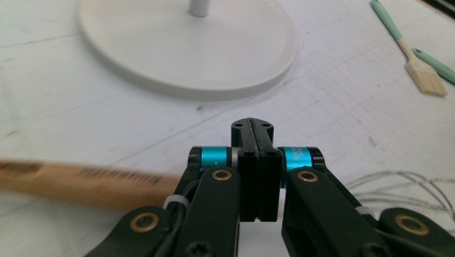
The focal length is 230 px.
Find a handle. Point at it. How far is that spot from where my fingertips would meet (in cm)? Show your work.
Where the fingertips would meet: pixel (247, 143), depth ≈ 11.4 cm
Handle: pixel (79, 182), depth ≈ 11.7 cm
Forward = object depth - fingertip depth = 11.7 - 11.4 = 0.3 cm
Right of the fingertips ≈ -8.4 cm
Down from the fingertips ≈ 2.0 cm
Total distance = √(forward² + right² + down²) = √(0.3² + (-8.4)² + 2.0²) = 8.6 cm
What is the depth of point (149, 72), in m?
0.173
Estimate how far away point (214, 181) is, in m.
0.055
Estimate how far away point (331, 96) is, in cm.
21.9
